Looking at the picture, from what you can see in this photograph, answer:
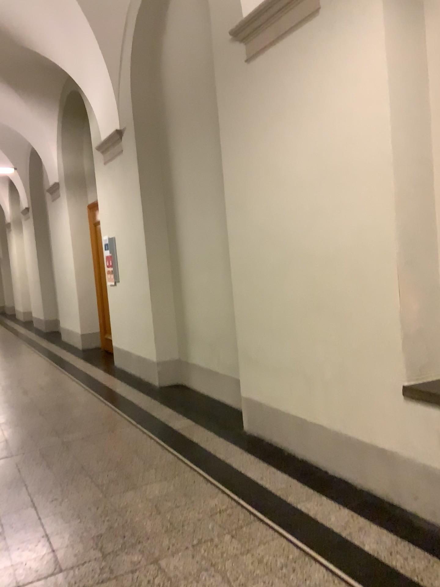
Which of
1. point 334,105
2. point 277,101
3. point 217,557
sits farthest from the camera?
point 277,101

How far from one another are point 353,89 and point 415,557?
92.4 inches

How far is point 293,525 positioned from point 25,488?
1.82m

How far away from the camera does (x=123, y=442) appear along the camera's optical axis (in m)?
3.94

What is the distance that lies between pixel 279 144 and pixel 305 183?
0.37 meters

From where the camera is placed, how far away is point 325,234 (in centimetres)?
296

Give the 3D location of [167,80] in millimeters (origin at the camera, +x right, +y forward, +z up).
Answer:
(-518, 4906, 2072)

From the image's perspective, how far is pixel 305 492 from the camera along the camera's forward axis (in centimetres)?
290

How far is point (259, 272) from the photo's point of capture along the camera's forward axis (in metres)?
3.62

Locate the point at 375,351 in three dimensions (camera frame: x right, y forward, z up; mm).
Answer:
(871, 2719, -354)

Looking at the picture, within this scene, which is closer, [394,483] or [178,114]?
[394,483]

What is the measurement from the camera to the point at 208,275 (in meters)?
4.77

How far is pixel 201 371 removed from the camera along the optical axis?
195 inches

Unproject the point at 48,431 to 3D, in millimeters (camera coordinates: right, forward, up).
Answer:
(-1523, 4363, -1283)

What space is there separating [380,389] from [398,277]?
25.1 inches

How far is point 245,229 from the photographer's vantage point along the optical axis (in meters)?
3.73

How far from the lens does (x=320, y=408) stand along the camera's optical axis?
10.4ft

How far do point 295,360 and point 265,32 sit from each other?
220cm

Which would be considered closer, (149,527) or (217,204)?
(149,527)

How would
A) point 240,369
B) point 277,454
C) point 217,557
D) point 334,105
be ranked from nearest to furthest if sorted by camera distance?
point 217,557 < point 334,105 < point 277,454 < point 240,369

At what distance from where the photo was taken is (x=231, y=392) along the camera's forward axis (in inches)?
185

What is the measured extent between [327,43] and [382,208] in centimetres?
103

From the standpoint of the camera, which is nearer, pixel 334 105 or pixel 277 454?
pixel 334 105
